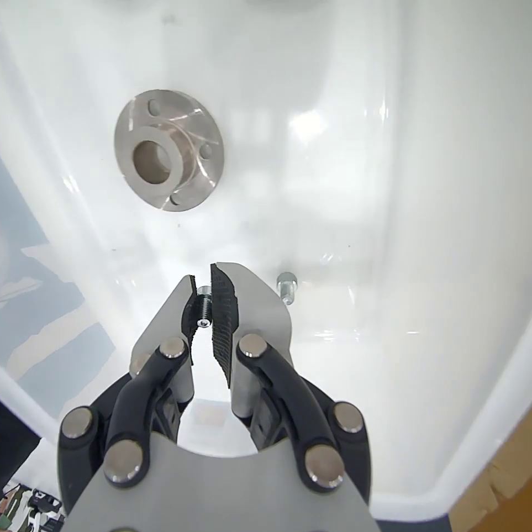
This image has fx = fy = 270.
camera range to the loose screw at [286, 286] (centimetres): 15.7
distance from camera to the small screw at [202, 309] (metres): 0.120
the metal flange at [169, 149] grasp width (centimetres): 4.9
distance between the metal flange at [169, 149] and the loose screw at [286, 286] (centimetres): 9.6
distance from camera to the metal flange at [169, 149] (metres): 0.111
